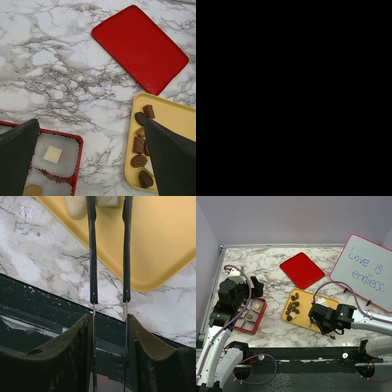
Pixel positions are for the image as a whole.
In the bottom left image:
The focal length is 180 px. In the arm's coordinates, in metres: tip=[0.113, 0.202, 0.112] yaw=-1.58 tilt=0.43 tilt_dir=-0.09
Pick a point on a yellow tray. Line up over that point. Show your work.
Yellow tray: pixel (187, 232)
Spot straight below the gripper: (110, 276)
Gap right in the image ≈ 0.096 m
Gap up in the image ≈ 0.056 m
Image right, in the arm's axes = (cos(yaw), sin(yaw)) = (cos(-1.58), sin(-1.58)) = (-0.009, -1.000)
Image up, in the arm's axes = (-sin(yaw), cos(yaw)) = (1.000, -0.009)
Move = gap right * image right + gap up * image up = 0.096 * (-0.009, -1.000) + 0.056 * (1.000, -0.009) = (0.055, -0.097) m
Goal = tip + move = (0.113, 0.202) + (0.055, -0.097) = (0.168, 0.105) m
Length of the move = sqrt(0.055^2 + (-0.097)^2) = 0.112 m
Already lined up (within 0.02 m)? 0.112 >= 0.02, so no
